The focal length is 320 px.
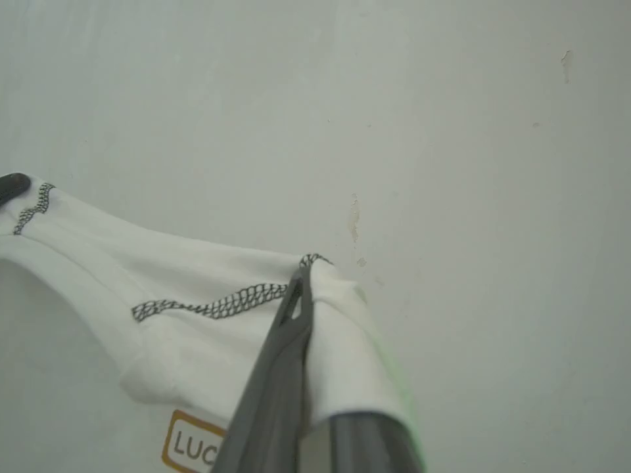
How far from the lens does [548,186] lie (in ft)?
1.399

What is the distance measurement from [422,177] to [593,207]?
223 millimetres

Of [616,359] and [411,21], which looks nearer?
[616,359]

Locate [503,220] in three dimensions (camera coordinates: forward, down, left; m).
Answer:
(0.427, -0.022, -0.251)

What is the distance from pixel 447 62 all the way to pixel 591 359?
1.447 feet

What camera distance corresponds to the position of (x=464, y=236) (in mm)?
432

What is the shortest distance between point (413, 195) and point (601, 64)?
31.9cm

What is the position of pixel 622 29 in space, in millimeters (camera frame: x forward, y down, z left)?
(435, -286, -423)

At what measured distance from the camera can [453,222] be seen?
1.431 feet

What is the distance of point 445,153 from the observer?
44.8 centimetres

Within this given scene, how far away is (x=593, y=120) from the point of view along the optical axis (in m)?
0.432

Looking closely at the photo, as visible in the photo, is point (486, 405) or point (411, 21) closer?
point (486, 405)

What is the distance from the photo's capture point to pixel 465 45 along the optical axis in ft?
1.520

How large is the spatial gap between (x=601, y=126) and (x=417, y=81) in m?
0.255

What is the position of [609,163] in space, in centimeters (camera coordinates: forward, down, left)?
(41.6, -9.6, -38.8)

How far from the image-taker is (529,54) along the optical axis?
452 mm

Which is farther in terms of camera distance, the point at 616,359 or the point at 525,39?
the point at 525,39

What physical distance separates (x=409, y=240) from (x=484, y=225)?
0.323 feet

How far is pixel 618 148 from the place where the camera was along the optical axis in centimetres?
41.6

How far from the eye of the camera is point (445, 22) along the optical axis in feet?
1.551

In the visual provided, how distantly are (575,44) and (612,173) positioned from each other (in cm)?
19.6
